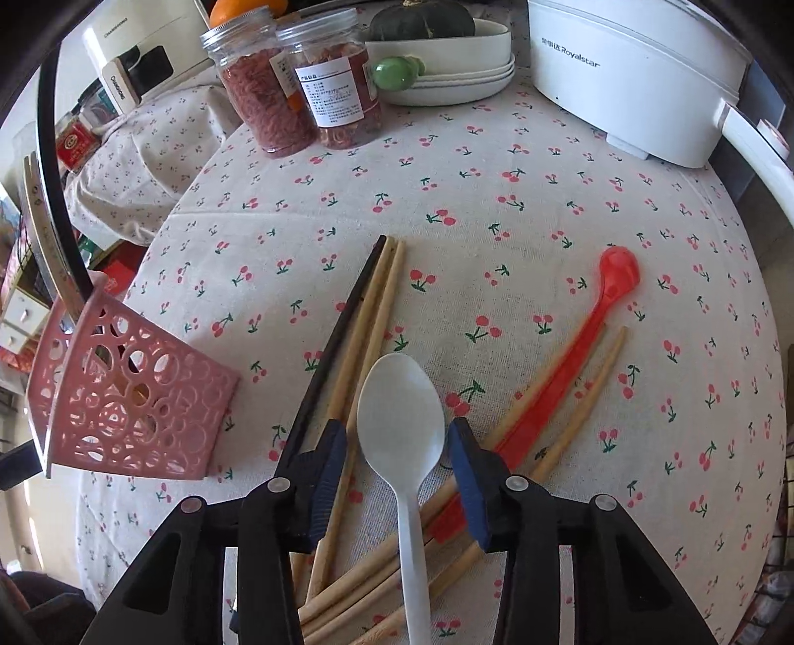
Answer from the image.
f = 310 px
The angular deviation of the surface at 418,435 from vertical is 86°.
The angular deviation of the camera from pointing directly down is 25°.
